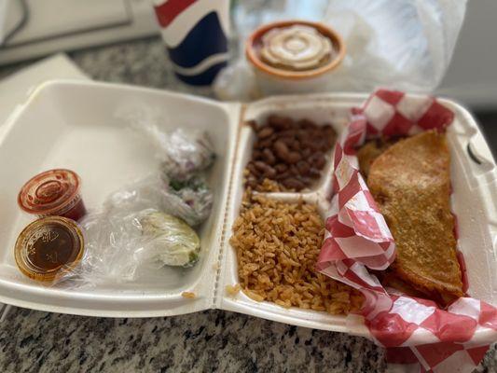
- What's the depth to the clear plastic lid at (48, 247) (centimetres)? No need to be exact.
- 53 cm
- Distance of the clear plastic lid at (48, 247) relative to the surface at (13, 40) (centimetres)? No need to be exact.
- 33 cm
- how far the fried quesadilla at (416, 213) from the golden rice at (286, 256)
Answer in centimetres. No need to be exact.
- 12 cm
- I'm trying to tell which is farther from the camera, the surface at (13, 40) or the fried quesadilla.
- the surface at (13, 40)
- is the surface at (216, 122) behind the surface at (101, 284) depth-wise
(yes/no)
- yes
- Estimate the true distance between the surface at (216, 122) and the surface at (101, 284). Answer in centimetres. No need to be exact.
- 21 cm
